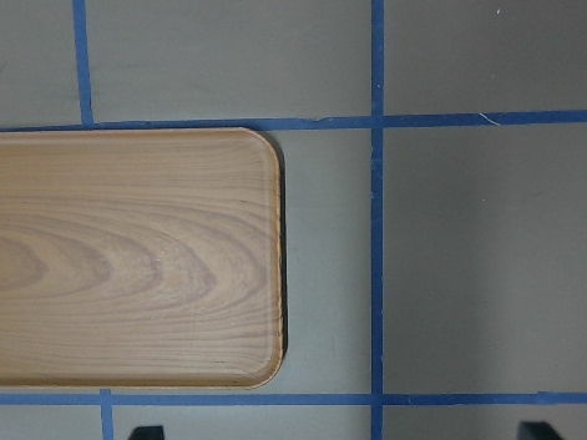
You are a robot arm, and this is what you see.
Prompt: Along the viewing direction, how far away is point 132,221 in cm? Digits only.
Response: 49.9

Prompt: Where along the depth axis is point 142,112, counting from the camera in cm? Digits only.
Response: 48.9

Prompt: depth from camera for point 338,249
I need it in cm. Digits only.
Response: 49.5

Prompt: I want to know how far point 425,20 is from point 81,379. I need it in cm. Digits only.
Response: 42.9

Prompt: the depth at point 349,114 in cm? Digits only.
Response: 48.2

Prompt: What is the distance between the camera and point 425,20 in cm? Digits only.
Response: 47.1

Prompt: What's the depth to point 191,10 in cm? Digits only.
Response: 47.8

